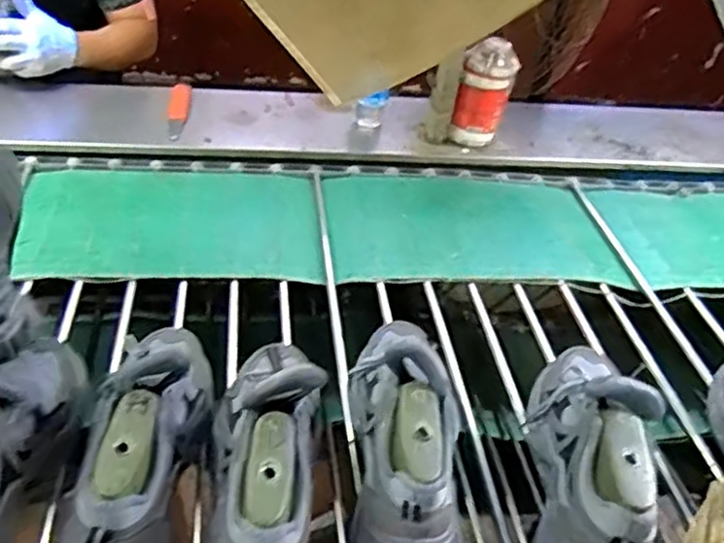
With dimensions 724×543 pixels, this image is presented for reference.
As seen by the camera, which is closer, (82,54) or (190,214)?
(190,214)

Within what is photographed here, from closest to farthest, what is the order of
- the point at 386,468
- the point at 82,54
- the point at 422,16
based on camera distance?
the point at 422,16 < the point at 386,468 < the point at 82,54

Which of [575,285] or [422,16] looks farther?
[575,285]

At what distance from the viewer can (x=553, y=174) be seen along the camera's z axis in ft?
4.372

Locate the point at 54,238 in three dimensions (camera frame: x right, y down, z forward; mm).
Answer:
(-448, -49, 979)

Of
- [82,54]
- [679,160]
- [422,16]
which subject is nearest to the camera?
[422,16]

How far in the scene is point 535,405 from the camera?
0.832 meters

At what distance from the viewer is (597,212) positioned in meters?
1.276

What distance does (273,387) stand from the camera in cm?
63.1

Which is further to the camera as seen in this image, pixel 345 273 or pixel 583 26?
pixel 583 26

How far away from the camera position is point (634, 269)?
1.140 m

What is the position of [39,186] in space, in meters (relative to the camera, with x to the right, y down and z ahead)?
(-0.514, -0.135, 1.063)

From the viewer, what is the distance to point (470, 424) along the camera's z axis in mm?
818

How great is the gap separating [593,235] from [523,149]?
0.234 meters

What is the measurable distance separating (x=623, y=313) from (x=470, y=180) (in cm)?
35.5

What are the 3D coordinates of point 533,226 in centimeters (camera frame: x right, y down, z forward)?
(28.3, -7.7, 117.7)

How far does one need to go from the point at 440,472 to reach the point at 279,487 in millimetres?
147

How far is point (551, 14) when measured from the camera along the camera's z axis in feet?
4.285

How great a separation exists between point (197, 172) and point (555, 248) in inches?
23.93

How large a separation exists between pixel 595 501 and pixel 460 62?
2.616ft

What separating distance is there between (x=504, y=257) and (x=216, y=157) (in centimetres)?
51.6

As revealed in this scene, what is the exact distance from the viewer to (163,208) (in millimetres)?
1096

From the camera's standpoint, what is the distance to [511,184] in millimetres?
1283
